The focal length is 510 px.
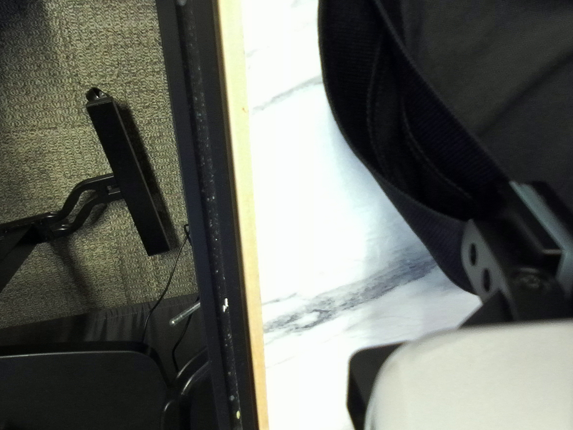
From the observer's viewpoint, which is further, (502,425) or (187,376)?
(187,376)

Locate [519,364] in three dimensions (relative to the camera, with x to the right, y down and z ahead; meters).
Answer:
(0.033, 0.021, 0.073)

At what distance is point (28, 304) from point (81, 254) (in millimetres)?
186

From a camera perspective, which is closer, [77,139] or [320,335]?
[320,335]

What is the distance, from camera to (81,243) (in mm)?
1193

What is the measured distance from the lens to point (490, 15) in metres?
0.20

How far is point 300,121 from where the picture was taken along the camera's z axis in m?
0.20

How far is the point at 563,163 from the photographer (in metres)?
0.23

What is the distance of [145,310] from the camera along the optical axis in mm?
1219

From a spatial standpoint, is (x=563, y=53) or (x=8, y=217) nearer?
(x=563, y=53)

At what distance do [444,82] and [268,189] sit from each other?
84 mm

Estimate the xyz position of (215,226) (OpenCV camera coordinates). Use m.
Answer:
(-0.031, 0.005, 0.231)

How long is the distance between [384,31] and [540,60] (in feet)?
0.25

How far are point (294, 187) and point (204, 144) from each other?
1.63 inches

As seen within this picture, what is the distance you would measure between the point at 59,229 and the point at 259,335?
95.9cm

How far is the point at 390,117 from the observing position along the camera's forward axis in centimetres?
19.1

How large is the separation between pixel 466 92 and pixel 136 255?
3.675ft

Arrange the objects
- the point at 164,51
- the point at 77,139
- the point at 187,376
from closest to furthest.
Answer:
the point at 164,51
the point at 187,376
the point at 77,139

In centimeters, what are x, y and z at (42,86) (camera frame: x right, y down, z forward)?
(-47.6, -25.1, 102.2)

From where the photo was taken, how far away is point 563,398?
0.221ft

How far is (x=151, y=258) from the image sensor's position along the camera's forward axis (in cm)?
124.2

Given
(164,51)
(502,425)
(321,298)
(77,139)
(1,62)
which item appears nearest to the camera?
(502,425)

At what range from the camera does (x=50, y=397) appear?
48.7cm
